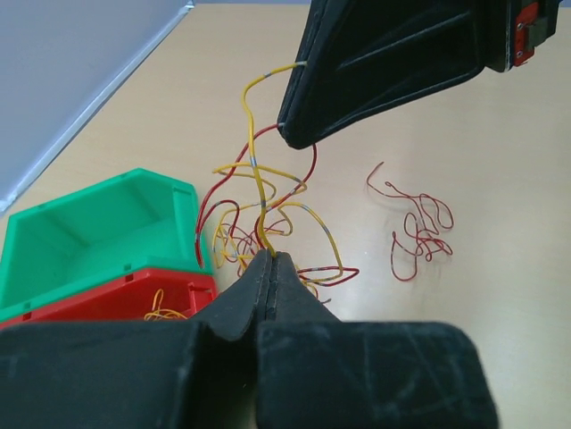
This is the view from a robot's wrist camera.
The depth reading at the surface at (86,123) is 557 millimetres.
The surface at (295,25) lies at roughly 605 millimetres from the camera.
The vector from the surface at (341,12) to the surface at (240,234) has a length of 292 millimetres.
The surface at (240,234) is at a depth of 387 millimetres.
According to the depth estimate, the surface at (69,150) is 523 millimetres from the camera.
